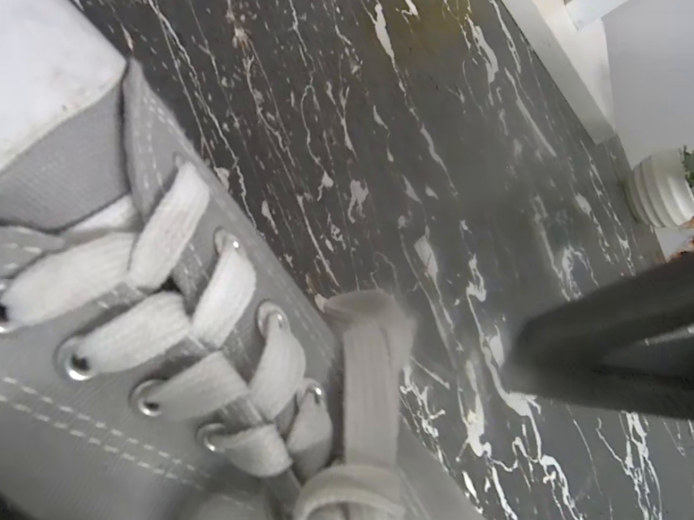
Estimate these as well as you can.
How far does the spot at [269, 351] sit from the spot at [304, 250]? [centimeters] 8.9 centimeters
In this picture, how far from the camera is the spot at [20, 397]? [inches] 3.2 inches
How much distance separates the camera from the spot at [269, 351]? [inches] 4.2 inches
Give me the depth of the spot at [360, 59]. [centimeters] 26.3 centimeters
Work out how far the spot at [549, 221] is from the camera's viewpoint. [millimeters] 390 millimeters
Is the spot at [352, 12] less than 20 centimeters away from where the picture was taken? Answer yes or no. no
